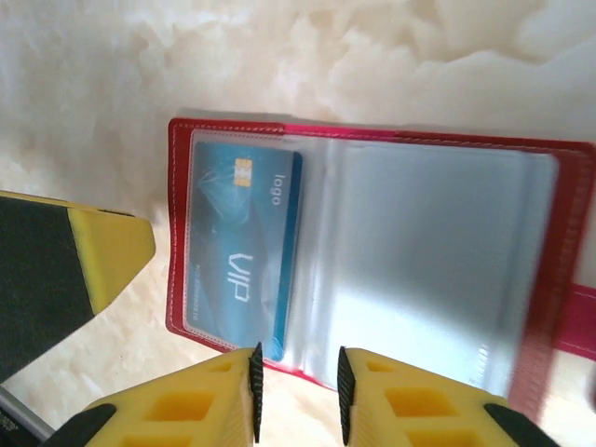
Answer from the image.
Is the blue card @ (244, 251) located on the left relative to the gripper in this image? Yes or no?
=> Yes.
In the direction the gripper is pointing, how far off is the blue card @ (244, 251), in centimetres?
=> 6.5 cm.
